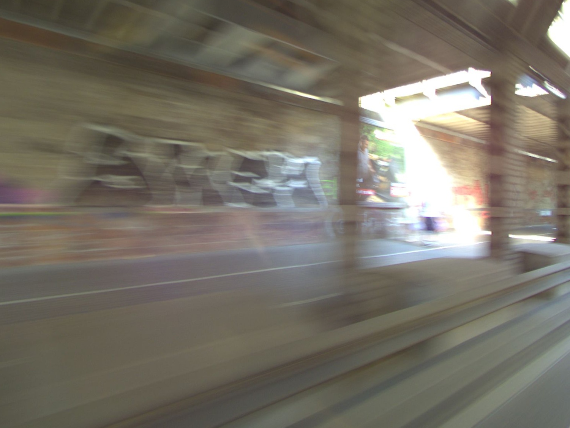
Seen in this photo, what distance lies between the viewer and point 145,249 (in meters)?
8.18

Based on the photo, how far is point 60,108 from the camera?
7278 millimetres

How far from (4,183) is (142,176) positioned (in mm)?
2337

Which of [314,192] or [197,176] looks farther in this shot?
[314,192]

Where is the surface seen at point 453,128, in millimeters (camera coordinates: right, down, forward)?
(7385, -3614, 16138)

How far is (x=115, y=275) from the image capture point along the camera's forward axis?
258 inches

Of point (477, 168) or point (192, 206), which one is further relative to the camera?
point (477, 168)

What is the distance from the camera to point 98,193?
773 cm

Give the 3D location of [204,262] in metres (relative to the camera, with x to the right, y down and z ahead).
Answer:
(-1.62, 0.95, 7.78)

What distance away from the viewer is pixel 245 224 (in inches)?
381

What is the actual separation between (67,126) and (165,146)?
1.89 m

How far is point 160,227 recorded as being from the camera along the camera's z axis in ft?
27.4

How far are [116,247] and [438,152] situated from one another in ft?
42.6

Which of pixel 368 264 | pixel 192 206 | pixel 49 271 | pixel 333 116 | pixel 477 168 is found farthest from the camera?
pixel 477 168

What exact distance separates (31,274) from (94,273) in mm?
918

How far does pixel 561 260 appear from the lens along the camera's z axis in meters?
5.40

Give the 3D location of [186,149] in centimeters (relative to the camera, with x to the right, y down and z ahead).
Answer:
(-227, -143, 881)

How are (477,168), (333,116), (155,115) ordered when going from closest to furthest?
1. (333,116)
2. (155,115)
3. (477,168)

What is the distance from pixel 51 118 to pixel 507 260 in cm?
791

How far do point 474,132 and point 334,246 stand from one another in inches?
430

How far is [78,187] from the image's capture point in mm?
7492

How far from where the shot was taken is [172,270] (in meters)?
6.97

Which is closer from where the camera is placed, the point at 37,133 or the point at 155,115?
the point at 37,133
